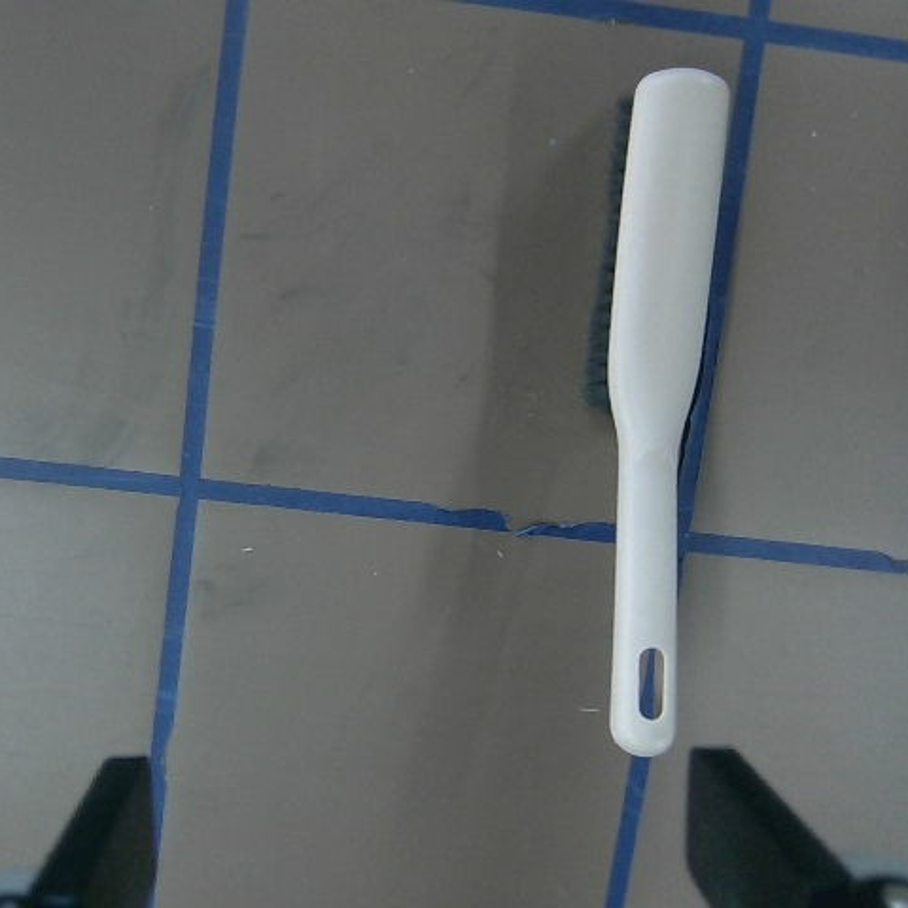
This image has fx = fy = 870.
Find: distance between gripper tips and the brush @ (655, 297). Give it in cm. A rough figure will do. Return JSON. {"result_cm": 26}
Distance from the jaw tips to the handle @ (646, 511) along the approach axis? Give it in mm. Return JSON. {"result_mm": 200}
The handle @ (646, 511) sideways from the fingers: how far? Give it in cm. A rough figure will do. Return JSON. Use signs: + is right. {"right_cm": 11}
